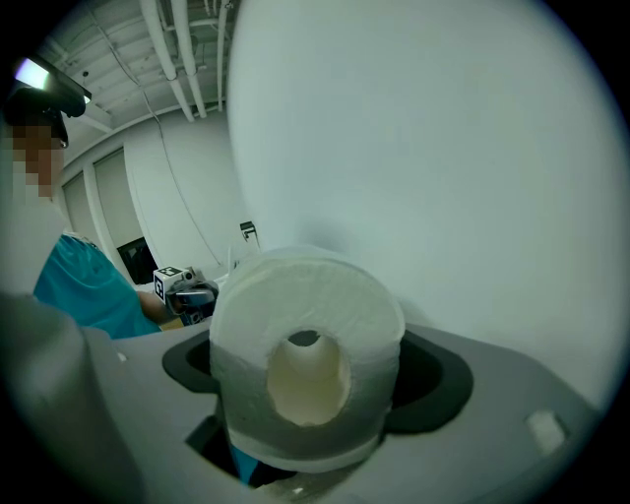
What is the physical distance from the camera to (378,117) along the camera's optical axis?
0.08 meters

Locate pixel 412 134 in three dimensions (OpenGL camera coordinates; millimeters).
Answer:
(61, 70, -67)

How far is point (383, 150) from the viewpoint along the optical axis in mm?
89

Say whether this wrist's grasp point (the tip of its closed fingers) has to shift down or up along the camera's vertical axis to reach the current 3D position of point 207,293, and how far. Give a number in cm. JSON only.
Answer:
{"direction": "down", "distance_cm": 3.8}

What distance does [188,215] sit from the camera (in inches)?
65.09

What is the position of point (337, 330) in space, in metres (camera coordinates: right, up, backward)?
(0.012, -0.040, -0.068)

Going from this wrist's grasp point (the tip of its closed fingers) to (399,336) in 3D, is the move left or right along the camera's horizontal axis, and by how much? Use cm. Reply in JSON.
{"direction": "right", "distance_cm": 5.5}

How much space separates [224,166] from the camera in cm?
166.1

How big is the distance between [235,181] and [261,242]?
4.255ft

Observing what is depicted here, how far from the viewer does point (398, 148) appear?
79 millimetres

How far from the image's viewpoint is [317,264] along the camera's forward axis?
68 mm

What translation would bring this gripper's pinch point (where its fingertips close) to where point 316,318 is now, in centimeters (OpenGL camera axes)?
(0.9, 2.0, 3.9)

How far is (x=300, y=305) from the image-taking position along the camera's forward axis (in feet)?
0.22

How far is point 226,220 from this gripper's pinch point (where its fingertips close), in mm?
2180

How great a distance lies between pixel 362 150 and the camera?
0.341 feet

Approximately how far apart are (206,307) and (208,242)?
197.1 centimetres

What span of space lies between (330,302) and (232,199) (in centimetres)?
219.4

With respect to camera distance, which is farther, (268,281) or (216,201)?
(216,201)

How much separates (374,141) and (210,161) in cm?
229.6

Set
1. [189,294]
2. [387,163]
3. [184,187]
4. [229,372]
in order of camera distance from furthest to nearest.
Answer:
1. [184,187]
2. [189,294]
3. [387,163]
4. [229,372]

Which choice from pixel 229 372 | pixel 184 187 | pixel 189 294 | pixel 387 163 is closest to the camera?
pixel 229 372

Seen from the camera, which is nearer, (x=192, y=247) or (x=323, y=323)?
(x=323, y=323)

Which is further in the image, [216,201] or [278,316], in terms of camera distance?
[216,201]

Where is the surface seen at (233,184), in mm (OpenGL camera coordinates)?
(-1066, 879, -1778)

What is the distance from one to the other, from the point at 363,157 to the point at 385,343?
131 millimetres

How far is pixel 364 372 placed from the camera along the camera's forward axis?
6.6 centimetres
